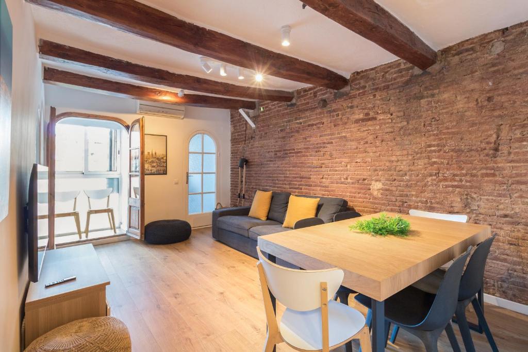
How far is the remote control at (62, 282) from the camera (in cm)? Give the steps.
Edge pixels: (44, 286), (76, 277)
Actual size parallel to the image plane ≈ 23.5 cm
Size in pixels = sqrt((76 - 44)^2 + (286 - 277)^2) = 33 px
Focal length ≈ 260 px
Depth = focal length * actual size / size in pixels = 260 * 23.5 / 33 = 185.2 cm
